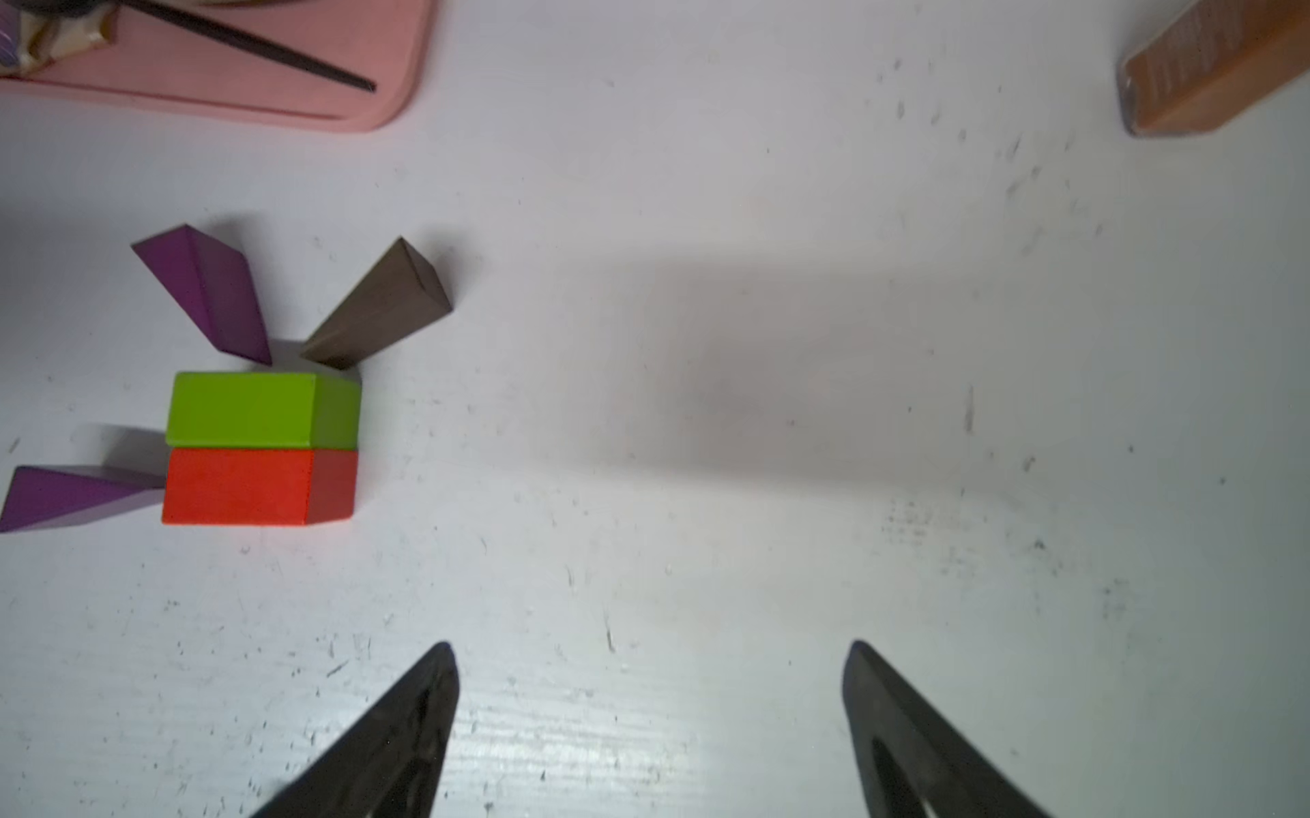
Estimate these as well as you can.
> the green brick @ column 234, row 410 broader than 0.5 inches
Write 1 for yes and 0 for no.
1
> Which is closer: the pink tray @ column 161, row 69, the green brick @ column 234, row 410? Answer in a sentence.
When the pink tray @ column 161, row 69 and the green brick @ column 234, row 410 are compared by distance to the camera, the closer is the green brick.
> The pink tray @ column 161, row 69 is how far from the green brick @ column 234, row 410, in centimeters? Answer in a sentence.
The direct distance between the green brick @ column 234, row 410 and the pink tray @ column 161, row 69 works out to 19.6 centimeters.
